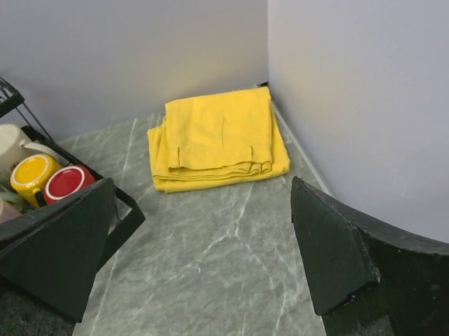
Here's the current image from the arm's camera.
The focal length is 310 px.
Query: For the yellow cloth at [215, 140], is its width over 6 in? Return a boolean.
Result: True
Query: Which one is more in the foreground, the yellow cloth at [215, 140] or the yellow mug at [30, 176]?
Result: yellow mug
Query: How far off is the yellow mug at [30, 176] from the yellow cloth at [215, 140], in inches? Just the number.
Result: 14.1
